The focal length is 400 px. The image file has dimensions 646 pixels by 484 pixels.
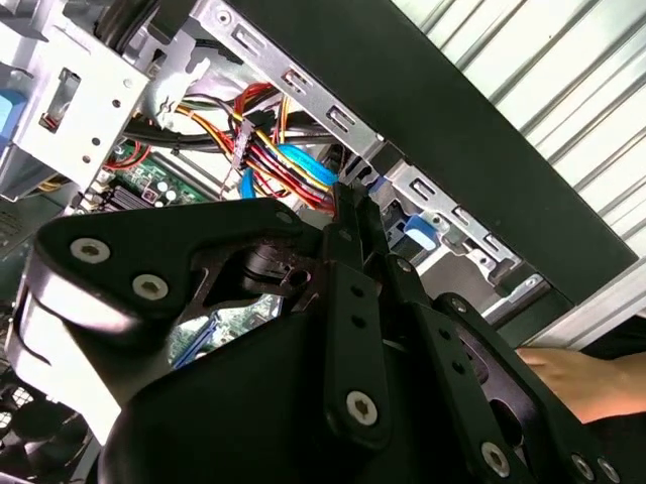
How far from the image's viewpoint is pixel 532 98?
322 mm

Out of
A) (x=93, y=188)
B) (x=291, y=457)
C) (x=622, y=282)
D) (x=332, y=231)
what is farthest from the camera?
(x=622, y=282)

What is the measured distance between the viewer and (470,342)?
0.11 metres

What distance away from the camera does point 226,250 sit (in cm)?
9.6

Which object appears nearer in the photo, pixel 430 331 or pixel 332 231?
pixel 430 331

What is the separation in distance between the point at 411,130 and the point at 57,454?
39.2 centimetres

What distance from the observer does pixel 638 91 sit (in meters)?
0.32

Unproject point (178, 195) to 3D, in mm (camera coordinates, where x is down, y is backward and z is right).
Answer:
(-38, -339, -122)

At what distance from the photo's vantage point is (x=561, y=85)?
12.46 inches

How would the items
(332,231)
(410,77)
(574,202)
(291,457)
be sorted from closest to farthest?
1. (291,457)
2. (332,231)
3. (410,77)
4. (574,202)

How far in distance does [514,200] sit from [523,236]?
0.065ft

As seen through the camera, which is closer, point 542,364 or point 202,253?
point 202,253

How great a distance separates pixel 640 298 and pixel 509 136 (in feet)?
1.26

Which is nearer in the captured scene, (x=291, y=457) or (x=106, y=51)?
(x=291, y=457)

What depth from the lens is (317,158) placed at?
1.065 feet

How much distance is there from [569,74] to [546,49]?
0.096 feet

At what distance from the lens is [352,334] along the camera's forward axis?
7.9 centimetres

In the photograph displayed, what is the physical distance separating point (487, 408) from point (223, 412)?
0.166 feet

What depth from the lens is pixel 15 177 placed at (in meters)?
0.20

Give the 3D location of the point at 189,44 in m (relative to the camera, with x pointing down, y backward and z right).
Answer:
(-0.121, -0.244, -0.082)

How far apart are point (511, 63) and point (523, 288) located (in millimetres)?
199

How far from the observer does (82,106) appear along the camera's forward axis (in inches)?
6.36

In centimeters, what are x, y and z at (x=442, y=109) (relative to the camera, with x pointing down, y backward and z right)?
(-5.0, -15.4, 4.7)
